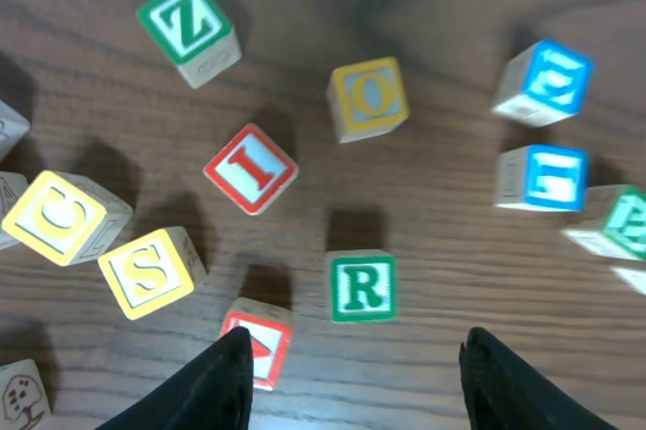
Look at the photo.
Judged from the camera's view, is the sentence 'the blue-framed cube seen at [540, 98] is not on the gripper's right' false or true? Answer: False.
Which horizontal direction in the camera image points from the blue-framed cube seen at [540, 98] toward the pale-yellow-topped wooden cube seen at [152, 269]: right or left? Answer: Left.
Counting pixel rows from the top of the image, which of the pale-yellow-topped wooden cube seen at [152, 269] or the blue-framed cube seen at [540, 98] has the higher row index? Answer: The pale-yellow-topped wooden cube.
